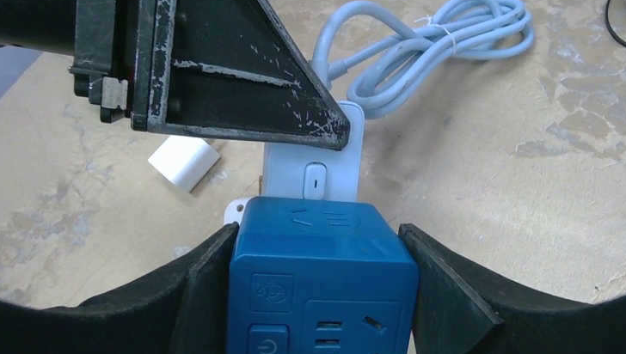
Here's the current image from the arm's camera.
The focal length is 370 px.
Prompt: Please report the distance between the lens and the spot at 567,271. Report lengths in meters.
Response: Roughly 0.222 meters.

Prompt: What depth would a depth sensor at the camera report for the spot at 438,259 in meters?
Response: Roughly 0.102 meters.

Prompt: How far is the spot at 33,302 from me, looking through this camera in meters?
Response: Roughly 0.320 meters.

